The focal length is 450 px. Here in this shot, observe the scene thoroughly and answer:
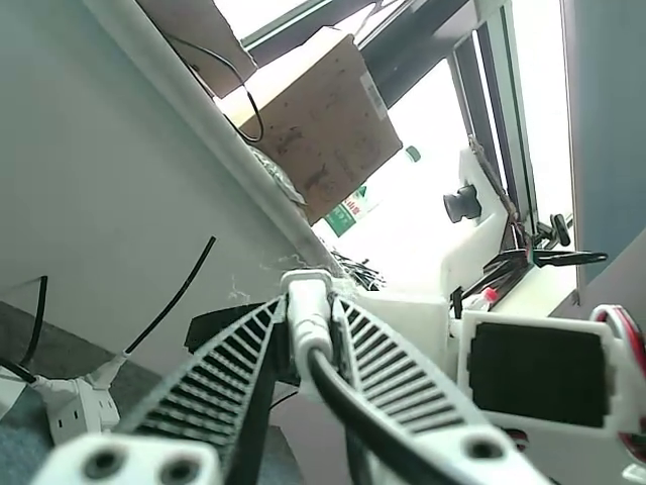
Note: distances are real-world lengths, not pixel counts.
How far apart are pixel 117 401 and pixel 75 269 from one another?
0.139 m

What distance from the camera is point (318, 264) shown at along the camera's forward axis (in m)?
0.620

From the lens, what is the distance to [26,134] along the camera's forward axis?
366 mm

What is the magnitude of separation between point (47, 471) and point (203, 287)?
1.645 feet

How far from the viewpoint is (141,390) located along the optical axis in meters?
0.517

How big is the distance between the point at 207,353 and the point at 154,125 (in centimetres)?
36.1

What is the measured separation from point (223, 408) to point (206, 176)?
408 mm

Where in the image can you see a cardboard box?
[313,122]

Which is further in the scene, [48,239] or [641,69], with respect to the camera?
[641,69]

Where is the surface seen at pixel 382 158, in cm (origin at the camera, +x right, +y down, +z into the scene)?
(8.2, -11.9, 63.3)

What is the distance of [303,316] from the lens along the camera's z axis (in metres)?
0.119

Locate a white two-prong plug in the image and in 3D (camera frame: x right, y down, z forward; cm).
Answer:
[306,312], at (-0.4, 1.8, 12.0)

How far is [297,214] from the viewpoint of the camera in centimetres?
54.3

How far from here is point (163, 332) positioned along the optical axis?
0.565 m

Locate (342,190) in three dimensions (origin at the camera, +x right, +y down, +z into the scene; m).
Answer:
(0.028, -0.073, 0.629)

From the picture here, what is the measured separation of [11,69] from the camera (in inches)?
13.25

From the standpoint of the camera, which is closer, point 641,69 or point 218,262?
point 218,262

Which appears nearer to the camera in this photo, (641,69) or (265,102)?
(265,102)

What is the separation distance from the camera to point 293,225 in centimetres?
55.2
